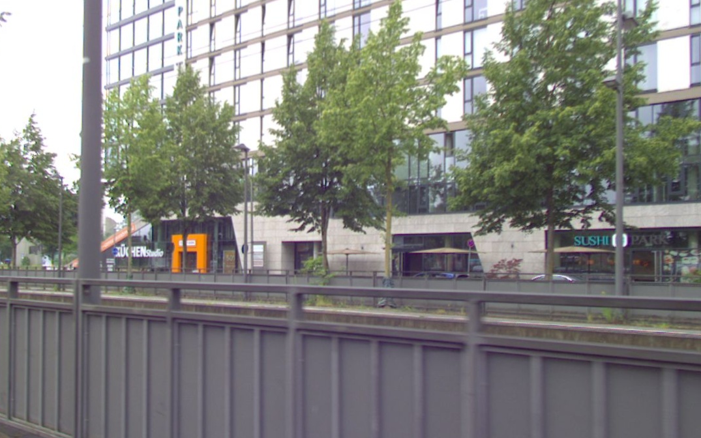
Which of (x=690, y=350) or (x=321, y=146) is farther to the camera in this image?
(x=321, y=146)

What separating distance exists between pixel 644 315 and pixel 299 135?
61.9 feet

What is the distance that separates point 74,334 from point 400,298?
784cm

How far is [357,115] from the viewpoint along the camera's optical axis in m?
16.3

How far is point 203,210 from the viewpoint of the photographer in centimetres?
3498

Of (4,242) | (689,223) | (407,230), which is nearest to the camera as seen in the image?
(689,223)

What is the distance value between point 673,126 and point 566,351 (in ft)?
49.5

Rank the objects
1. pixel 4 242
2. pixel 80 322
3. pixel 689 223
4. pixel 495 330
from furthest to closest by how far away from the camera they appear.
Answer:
pixel 4 242
pixel 689 223
pixel 80 322
pixel 495 330

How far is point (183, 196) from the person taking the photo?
113 ft

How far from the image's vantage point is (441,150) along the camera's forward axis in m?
16.4

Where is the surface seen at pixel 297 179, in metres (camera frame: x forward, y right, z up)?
(31.84, -2.64, 1.86)

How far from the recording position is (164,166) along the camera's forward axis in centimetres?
2092

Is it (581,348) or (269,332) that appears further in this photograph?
(269,332)

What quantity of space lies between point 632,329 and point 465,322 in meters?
2.60

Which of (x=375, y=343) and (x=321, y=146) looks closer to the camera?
(x=375, y=343)

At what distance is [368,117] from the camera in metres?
15.2

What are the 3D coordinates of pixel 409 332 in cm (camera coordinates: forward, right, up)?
(1259, 107, -210)

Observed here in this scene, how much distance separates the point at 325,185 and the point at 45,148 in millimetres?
28798

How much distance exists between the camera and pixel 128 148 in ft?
68.2

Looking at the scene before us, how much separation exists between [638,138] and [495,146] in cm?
437

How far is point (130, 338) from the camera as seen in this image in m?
11.4

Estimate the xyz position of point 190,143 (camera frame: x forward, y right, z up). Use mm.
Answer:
(33405, -8399, 3880)

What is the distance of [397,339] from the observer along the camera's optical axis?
1214cm
